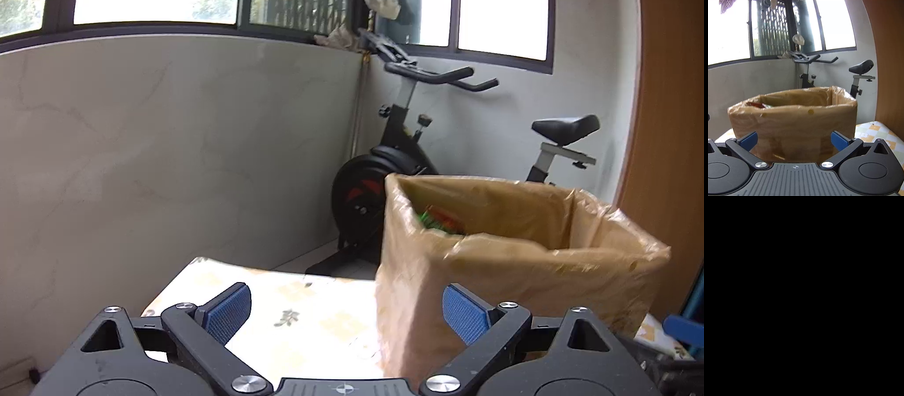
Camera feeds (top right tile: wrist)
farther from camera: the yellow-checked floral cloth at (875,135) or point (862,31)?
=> point (862,31)
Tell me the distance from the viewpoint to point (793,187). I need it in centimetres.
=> 4.0
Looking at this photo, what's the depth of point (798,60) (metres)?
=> 1.096
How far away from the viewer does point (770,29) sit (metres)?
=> 1.578
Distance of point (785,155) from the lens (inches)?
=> 9.1
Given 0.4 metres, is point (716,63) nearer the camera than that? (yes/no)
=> no
